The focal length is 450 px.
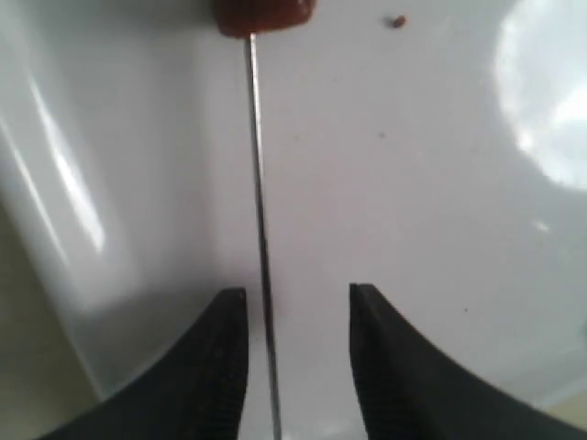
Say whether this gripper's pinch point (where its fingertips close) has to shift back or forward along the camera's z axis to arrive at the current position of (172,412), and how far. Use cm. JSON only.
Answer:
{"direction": "back", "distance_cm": 5.4}

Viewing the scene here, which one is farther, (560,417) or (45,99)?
(560,417)

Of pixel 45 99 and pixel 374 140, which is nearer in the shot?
pixel 45 99

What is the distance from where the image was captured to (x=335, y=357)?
148 millimetres

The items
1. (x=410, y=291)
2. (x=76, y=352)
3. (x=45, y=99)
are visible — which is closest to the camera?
(x=45, y=99)

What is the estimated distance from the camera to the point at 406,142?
13.4 cm

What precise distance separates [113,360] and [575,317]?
0.17 m

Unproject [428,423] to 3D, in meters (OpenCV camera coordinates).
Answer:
(0.020, 0.033, 0.067)

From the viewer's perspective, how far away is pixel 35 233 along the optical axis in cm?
10.7

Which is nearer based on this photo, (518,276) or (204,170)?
(204,170)

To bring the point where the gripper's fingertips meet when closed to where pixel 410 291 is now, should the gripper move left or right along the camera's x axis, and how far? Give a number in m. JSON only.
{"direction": "right", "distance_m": 0.038}

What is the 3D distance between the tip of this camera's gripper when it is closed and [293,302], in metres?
0.02

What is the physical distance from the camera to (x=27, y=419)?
12.3 cm

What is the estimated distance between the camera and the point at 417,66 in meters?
0.13

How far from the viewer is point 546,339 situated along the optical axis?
0.18m

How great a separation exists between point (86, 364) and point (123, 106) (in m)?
0.07

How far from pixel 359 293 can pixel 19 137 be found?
8.8 centimetres

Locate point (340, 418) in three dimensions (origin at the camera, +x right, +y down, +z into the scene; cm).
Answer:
(1.7, 7.5, 15.5)

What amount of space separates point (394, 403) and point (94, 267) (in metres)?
0.08

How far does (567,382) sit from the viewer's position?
0.19 metres

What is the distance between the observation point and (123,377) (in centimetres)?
12.7

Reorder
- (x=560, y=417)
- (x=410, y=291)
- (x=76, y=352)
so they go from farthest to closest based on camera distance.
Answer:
(x=560, y=417) → (x=410, y=291) → (x=76, y=352)

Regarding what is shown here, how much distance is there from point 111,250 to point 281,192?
4.7 centimetres

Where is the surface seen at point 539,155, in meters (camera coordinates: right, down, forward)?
(0.082, -0.015, 0.151)

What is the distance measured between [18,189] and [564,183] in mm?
165

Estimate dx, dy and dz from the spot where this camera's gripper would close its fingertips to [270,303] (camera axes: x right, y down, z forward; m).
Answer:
(-0.008, -0.001, 0.015)

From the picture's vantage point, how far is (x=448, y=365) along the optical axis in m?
0.08
